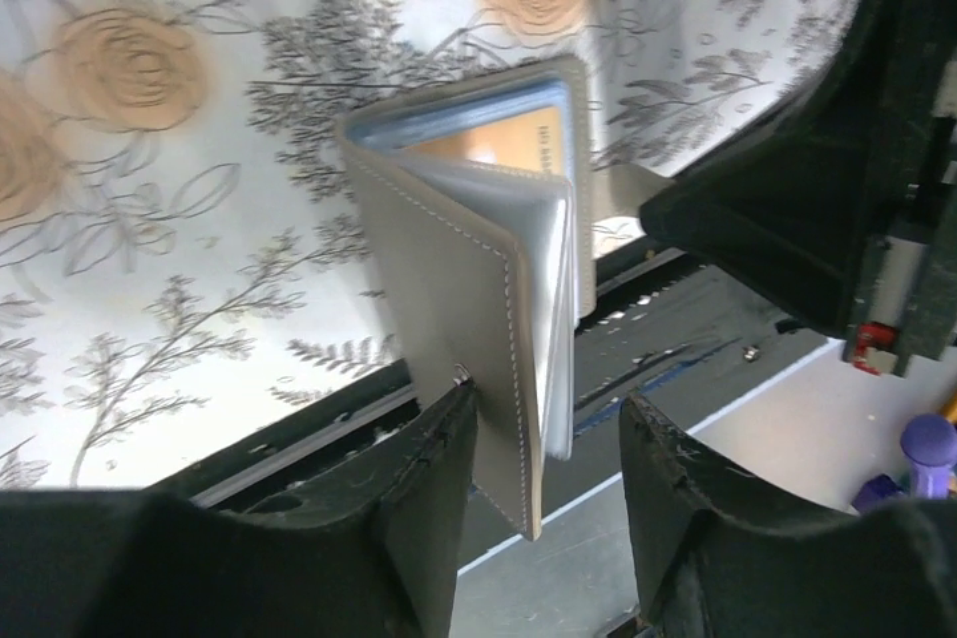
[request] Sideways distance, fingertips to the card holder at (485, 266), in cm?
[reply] 1.2 centimetres left
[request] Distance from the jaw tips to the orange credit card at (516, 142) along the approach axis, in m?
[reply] 0.075 metres
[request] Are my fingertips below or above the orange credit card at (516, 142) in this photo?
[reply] below
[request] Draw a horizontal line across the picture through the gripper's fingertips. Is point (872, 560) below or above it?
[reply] below
